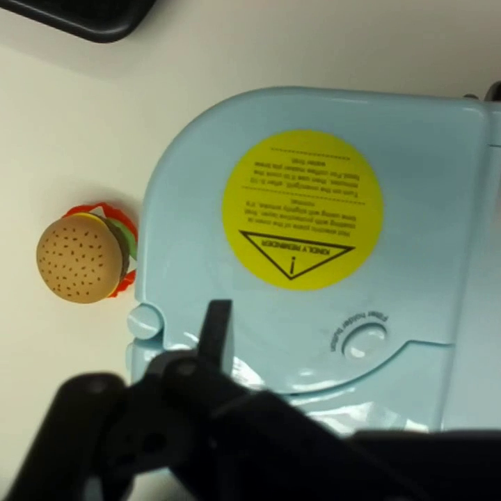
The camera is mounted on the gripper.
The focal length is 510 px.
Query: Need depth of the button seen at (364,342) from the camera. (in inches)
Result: 8.4 inches.
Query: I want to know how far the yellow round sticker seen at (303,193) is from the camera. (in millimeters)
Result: 206 millimeters.
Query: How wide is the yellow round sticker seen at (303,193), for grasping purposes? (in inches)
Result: 2.6 inches.
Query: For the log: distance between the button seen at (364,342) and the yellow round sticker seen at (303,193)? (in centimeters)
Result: 6.7 centimeters.
